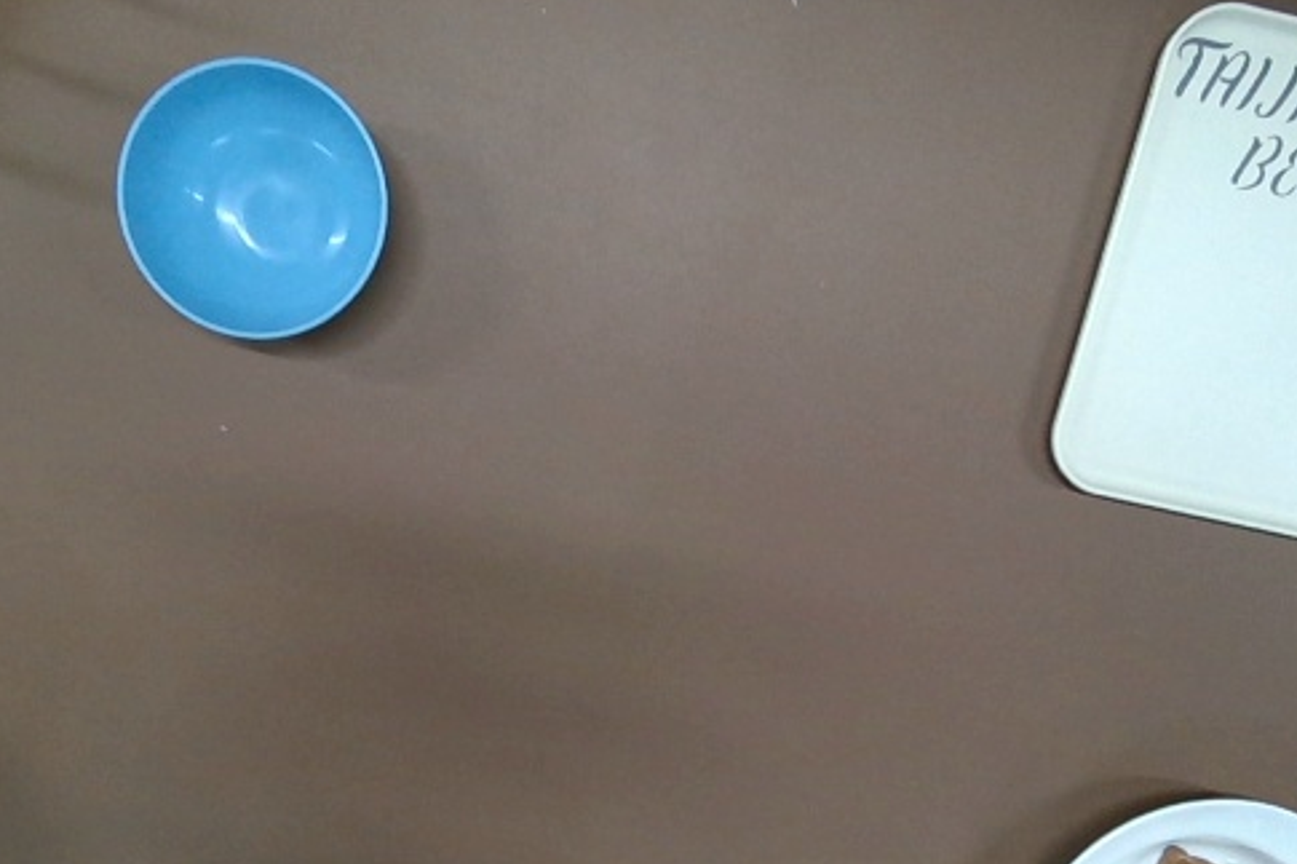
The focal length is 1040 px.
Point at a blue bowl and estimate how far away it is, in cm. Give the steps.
Position in the image: (252, 180)
Edge pixels: (252, 60), (252, 338)
Span in pixels = 338 − 60 = 278 px
True span ≈ 13.6 cm
Depth = focal length × true span / span in pixels = 1040 × 13.6 / 278 = 50.9 cm
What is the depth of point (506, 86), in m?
0.550
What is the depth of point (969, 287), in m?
0.572
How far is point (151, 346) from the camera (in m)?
0.575
